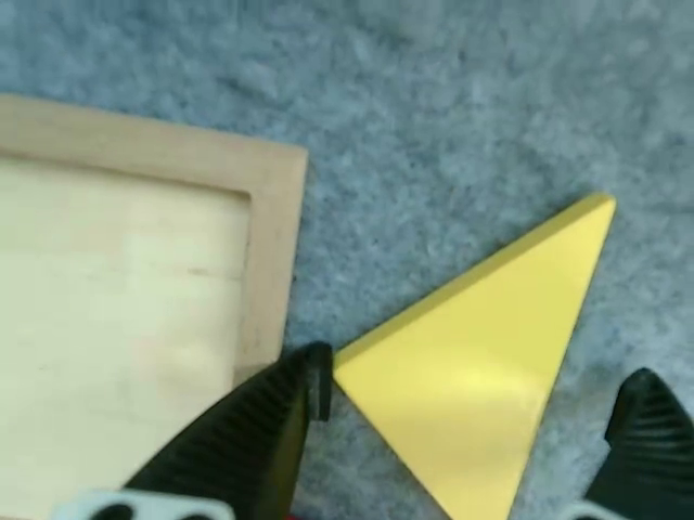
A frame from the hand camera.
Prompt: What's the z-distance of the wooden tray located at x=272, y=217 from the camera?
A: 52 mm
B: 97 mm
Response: B

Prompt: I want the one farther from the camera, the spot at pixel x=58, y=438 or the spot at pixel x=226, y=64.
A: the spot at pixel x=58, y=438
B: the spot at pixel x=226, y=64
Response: A

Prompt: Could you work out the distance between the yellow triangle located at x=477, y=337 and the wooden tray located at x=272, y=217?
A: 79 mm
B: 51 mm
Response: B

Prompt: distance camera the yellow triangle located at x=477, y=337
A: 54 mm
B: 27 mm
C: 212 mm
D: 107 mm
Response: D

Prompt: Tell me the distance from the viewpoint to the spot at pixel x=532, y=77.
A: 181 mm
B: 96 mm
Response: B

